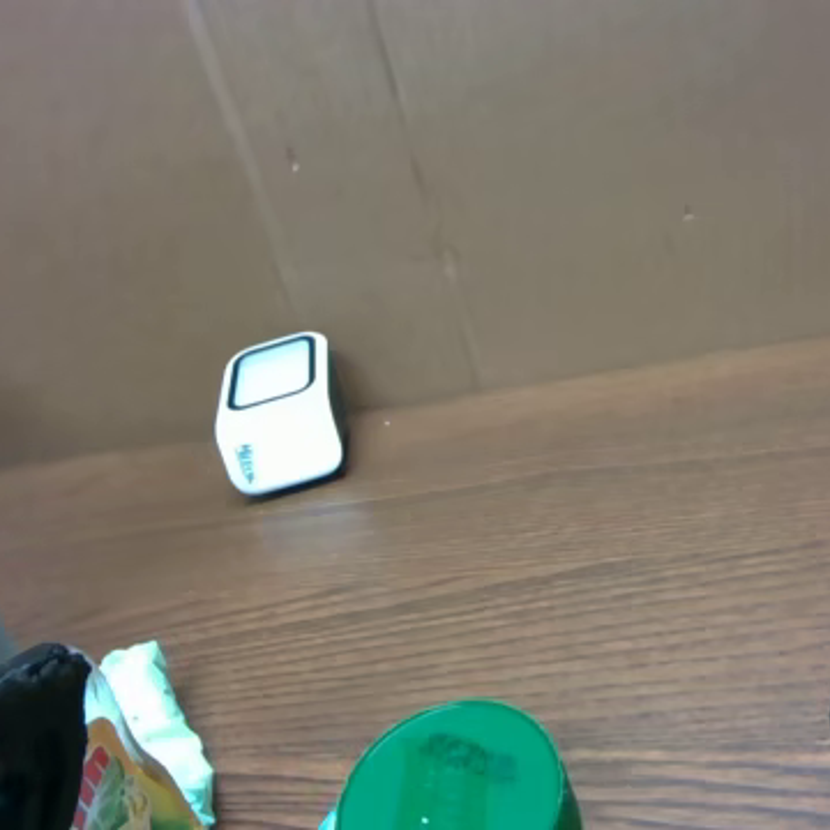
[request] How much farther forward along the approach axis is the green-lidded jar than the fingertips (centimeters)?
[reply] 7.7
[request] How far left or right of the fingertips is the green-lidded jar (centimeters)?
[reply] left by 0.5
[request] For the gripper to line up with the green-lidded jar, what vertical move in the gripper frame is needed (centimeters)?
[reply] down by 10.8
